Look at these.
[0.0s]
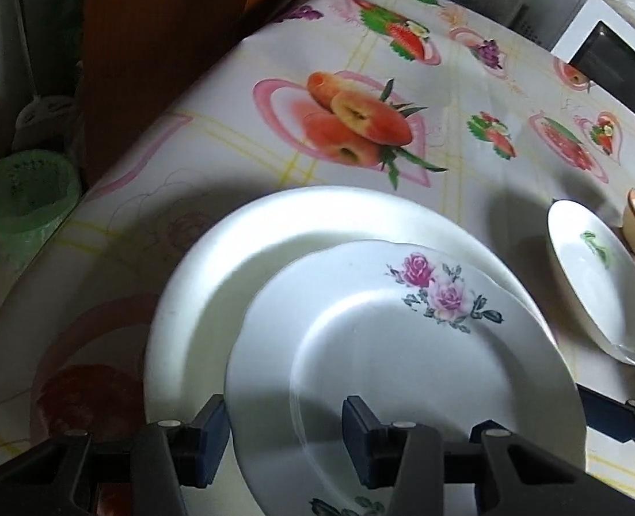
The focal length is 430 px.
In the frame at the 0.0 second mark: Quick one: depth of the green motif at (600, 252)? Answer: 15.1 inches.
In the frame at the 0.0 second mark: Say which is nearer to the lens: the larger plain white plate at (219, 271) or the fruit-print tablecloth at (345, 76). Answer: The larger plain white plate.
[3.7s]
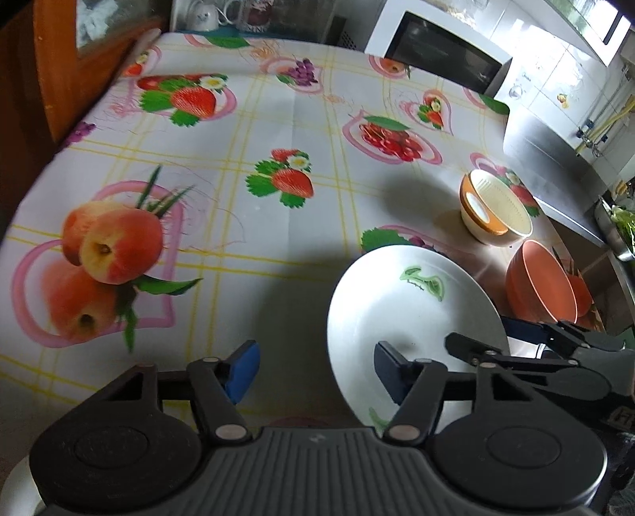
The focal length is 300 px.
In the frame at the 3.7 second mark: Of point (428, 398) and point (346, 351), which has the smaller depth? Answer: Point (428, 398).
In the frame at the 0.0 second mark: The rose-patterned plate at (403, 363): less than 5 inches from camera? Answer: Nope.
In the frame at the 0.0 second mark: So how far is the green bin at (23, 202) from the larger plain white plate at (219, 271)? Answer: 37.5 inches.
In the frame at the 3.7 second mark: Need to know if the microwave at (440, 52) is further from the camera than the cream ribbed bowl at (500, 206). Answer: Yep.
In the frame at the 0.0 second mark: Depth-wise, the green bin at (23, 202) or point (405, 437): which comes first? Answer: Point (405, 437).
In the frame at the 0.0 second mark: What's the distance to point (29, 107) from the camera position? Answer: 36.6 inches.
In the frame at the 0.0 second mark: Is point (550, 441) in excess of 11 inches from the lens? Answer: Nope.
